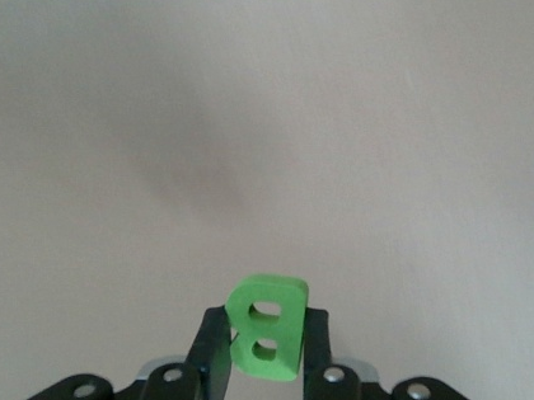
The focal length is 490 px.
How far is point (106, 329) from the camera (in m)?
0.258
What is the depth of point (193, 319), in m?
0.257
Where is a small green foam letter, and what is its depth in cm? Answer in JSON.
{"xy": [271, 316], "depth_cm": 16.2}
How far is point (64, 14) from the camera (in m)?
0.241
